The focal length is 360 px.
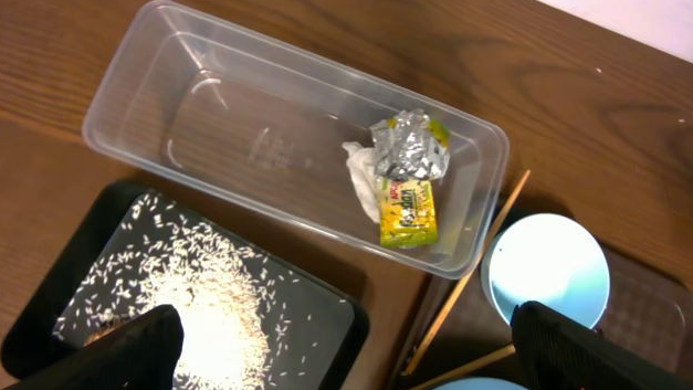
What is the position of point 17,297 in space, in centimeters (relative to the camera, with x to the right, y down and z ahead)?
(-30.9, 9.6, 33.5)

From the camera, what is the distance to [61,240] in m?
0.34

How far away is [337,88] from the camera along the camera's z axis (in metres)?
0.32

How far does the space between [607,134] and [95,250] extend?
560 mm

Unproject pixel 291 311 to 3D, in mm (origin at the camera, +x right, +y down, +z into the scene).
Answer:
(-54, 114, 353)

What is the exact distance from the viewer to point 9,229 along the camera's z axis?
1.122ft

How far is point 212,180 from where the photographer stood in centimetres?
36.4

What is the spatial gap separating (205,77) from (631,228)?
1.631ft

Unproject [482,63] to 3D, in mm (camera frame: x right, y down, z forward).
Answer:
(156, -151, 410)

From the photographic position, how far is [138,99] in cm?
31.0

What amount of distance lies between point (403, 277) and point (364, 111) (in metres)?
0.17

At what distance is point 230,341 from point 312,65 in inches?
10.48

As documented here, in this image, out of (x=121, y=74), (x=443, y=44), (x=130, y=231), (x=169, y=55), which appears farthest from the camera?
(x=443, y=44)

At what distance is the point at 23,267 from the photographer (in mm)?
339

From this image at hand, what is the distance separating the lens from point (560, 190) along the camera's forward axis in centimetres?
39.7

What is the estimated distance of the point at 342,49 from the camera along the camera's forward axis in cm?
39.8

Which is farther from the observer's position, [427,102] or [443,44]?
[443,44]

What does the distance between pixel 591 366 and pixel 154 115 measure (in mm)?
377

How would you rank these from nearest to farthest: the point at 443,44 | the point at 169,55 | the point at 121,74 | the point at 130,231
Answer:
the point at 121,74 → the point at 169,55 → the point at 130,231 → the point at 443,44

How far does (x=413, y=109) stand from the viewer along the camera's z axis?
30.1 centimetres

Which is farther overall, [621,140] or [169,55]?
[621,140]

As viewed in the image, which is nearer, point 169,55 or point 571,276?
point 169,55

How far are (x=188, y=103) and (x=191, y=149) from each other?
1.95 inches
